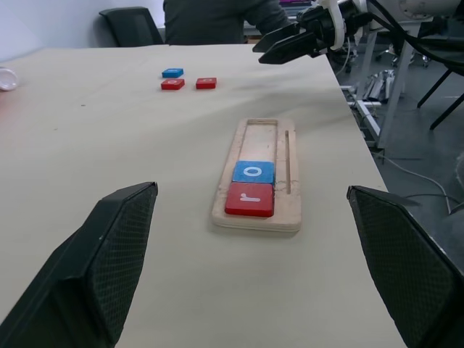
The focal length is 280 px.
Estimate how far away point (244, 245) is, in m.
0.169
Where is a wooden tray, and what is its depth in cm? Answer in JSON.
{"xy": [255, 141], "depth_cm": 26.5}
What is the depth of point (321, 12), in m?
0.322
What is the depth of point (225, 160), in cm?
24.7
